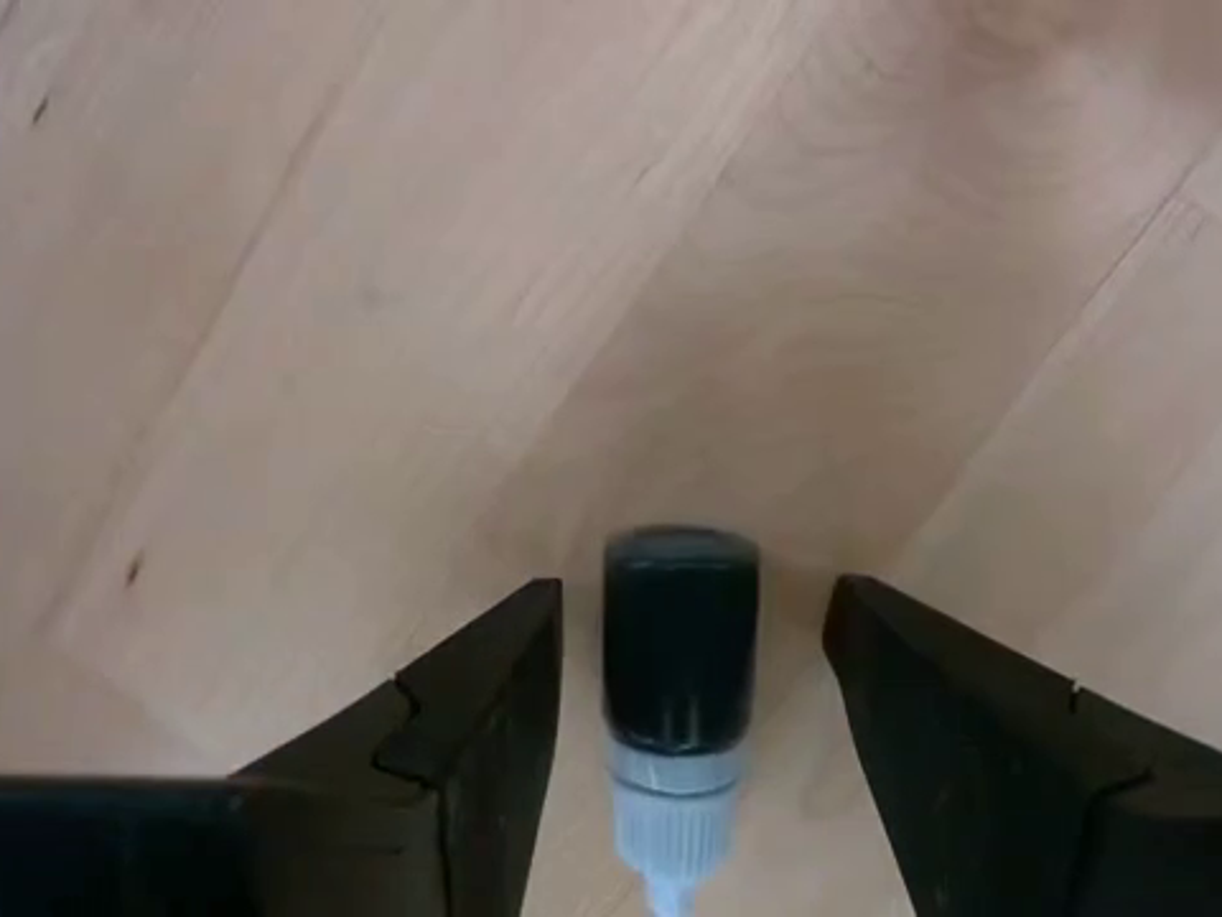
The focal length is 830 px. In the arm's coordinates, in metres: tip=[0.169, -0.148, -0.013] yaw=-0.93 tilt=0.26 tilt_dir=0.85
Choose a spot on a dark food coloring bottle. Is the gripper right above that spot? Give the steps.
Dark food coloring bottle: pixel (681, 668)
Spot straight below the gripper: (677, 611)
Offset right in the picture ≈ 0.000 m
Offset up in the picture ≈ -0.002 m
Picture right, in the arm's axes = (cos(yaw), sin(yaw)) = (cos(-0.93), sin(-0.93)) = (0.598, -0.802)
Picture up, in the arm's axes = (-sin(yaw), cos(yaw)) = (0.802, 0.598)
Move = offset right · picture right + offset up · picture up = 0.000 · (0.598, -0.802) + (-0.002) · (0.802, 0.598) = (-0.002, -0.001) m
Goal = tip + move = (0.169, -0.148) + (-0.002, -0.001) = (0.167, -0.149) m
Length of the move = √((-0.002)² + (-0.001)²) = 0.002 m
Lined up (within 0.02 m)? 0.002 < 0.02, so yes
